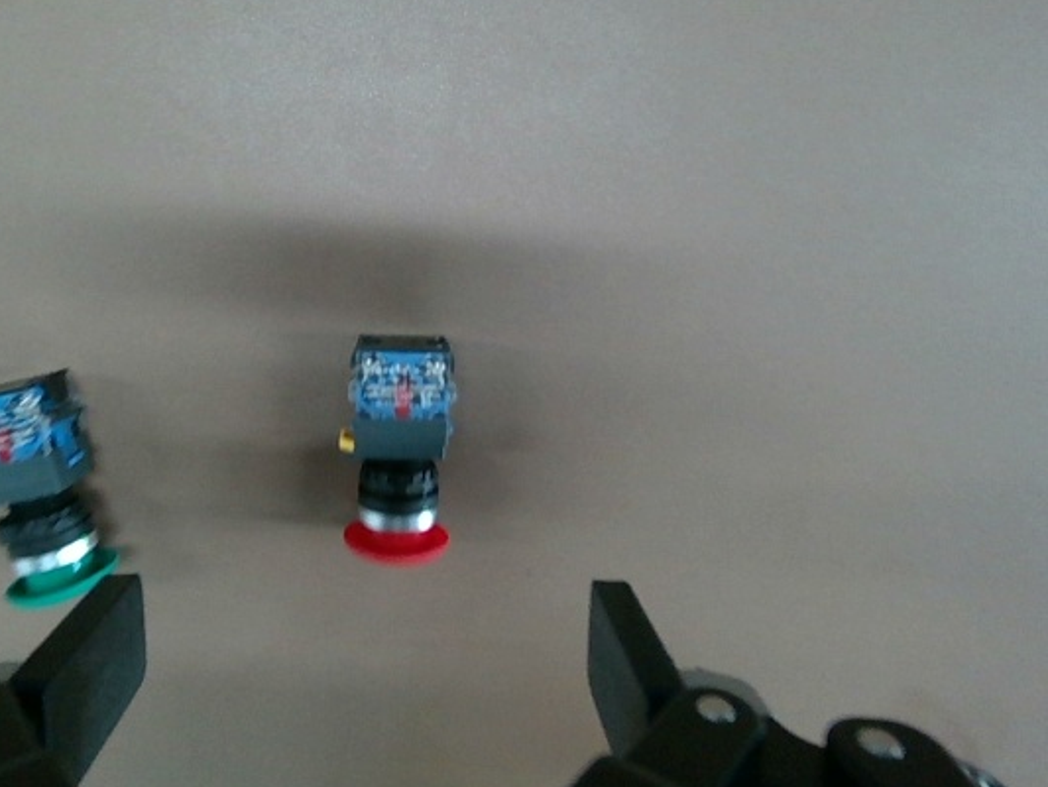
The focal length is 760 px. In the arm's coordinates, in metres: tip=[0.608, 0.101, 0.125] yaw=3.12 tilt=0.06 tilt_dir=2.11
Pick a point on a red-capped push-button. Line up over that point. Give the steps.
Red-capped push-button: at (400, 437)
Spot straight below the gripper: (379, 448)
Error right in the picture ≈ 0.007 m
Error up in the picture ≈ 0.003 m
Picture right, in the arm's axes = (cos(yaw), sin(yaw)) = (cos(3.12), sin(3.12)) = (-1.000, 0.022)
Picture up, in the arm's axes = (-sin(yaw), cos(yaw)) = (-0.022, -1.000)
Move = error right * picture right + error up * picture up = 0.007 * (-1.000, 0.022) + 0.003 * (-0.022, -1.000) = (-0.007, -0.003) m
New position = tip + move = (0.608, 0.101) + (-0.007, -0.003) = (0.601, 0.098) m
Length of the move = sqrt((-0.007)^2 + (-0.003)^2) = 0.008 m
Lined up before moving (within 0.02 m)? 0.008 < 0.02, so yes
